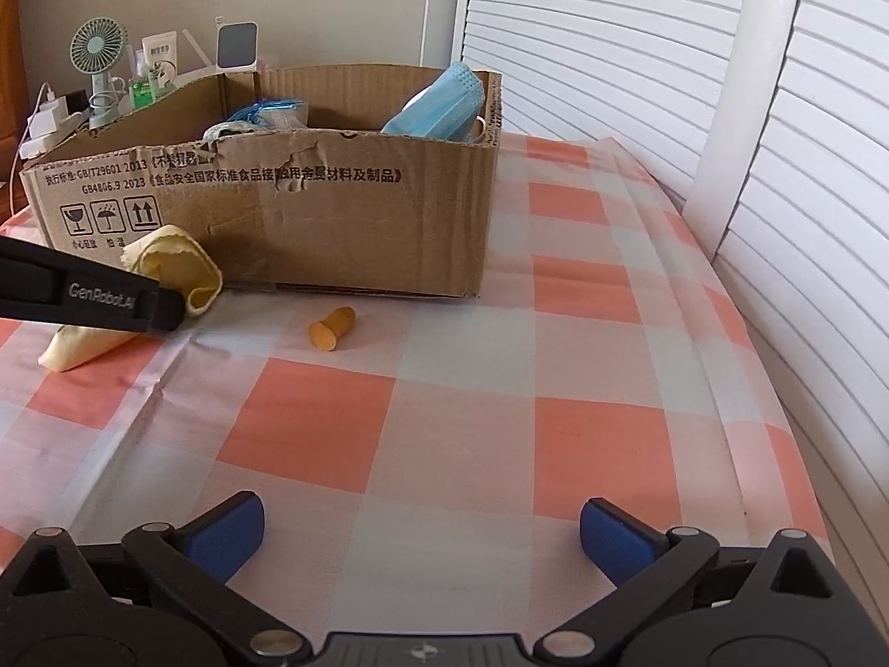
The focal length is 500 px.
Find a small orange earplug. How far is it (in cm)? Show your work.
Pixel: (327, 332)
Endpoints: (312, 342), (355, 317)
Apparent size = √((355 - 312)² + (342 - 317)²) = 50 px
True size ≈ 2.2 cm
Distance = focal length · true size / apparent size = 500 · 2.2 / 50 = 22.0 cm
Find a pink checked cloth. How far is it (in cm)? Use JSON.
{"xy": [424, 464], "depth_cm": 17.1}
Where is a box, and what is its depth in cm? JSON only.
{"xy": [339, 203], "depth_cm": 19.5}
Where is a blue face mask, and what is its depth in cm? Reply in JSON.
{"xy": [446, 110], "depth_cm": 20.4}
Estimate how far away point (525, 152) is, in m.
0.400
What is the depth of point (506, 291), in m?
0.246
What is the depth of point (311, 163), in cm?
18.4
